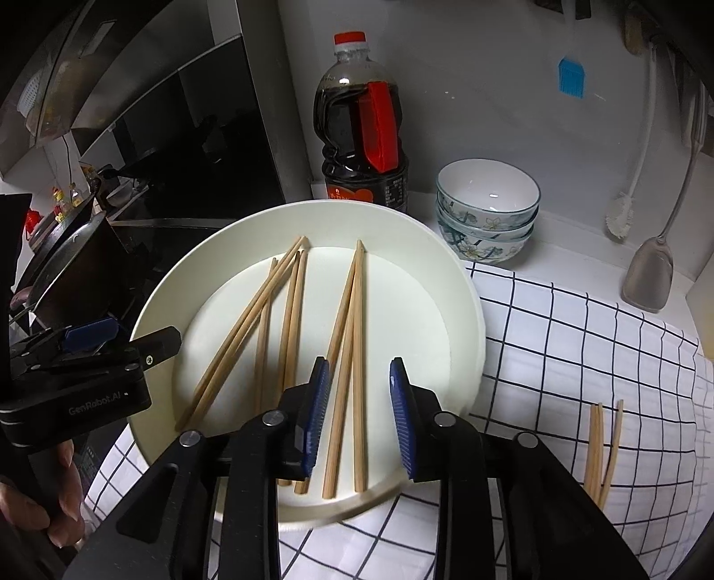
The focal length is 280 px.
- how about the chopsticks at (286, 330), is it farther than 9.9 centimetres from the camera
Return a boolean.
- true
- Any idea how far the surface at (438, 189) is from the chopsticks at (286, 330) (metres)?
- 0.204 metres
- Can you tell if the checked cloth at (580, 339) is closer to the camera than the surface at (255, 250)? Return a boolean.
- true
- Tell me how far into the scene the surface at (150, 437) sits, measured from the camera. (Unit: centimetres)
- 14.0 centimetres
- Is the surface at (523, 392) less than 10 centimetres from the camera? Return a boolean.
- false
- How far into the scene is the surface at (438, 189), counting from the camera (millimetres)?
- 256 millimetres
